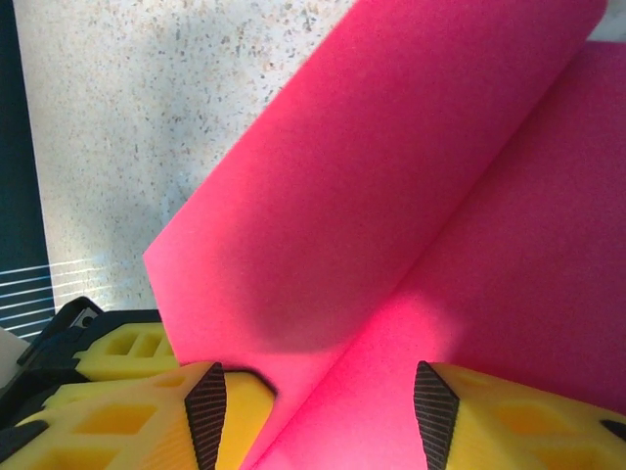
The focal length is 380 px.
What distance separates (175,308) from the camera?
93 millimetres

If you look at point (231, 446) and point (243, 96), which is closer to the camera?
point (231, 446)

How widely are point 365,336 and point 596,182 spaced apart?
0.068 metres

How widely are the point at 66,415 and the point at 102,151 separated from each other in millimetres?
278

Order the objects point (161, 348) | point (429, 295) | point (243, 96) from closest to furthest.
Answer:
point (429, 295) → point (161, 348) → point (243, 96)

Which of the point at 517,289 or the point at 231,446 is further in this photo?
the point at 231,446

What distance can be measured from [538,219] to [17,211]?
67.9 cm

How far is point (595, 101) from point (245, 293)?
0.080 m

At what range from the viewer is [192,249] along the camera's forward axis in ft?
0.267

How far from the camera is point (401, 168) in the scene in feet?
0.238

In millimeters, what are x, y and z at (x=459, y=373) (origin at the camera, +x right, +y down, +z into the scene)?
(31, 28, 81)

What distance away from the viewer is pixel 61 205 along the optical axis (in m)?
0.441

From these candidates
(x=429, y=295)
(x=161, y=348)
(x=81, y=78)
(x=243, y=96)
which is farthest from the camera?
(x=81, y=78)

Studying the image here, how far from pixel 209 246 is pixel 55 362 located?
0.291 feet

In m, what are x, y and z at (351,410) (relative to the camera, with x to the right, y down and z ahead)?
(0.012, 0.053, 0.119)

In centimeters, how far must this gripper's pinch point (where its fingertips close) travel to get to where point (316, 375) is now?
1.7

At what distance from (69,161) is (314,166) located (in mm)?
398

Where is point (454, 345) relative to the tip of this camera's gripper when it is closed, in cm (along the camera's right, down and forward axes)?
(3.3, -0.8, 0.1)

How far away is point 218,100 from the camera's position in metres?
0.163

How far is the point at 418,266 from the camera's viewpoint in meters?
0.096

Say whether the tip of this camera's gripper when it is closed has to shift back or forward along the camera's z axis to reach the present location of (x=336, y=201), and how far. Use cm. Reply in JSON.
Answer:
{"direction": "back", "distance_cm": 1.7}

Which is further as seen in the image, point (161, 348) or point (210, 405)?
point (161, 348)

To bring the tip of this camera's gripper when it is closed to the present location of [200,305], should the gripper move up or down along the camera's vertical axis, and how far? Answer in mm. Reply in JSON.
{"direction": "up", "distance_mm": 19}

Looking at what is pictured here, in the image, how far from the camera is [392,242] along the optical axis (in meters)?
0.084

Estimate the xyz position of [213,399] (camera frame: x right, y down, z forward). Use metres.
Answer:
(-0.023, 0.036, 0.085)

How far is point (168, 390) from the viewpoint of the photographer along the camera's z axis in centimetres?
7.4

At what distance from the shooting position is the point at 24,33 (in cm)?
45.4
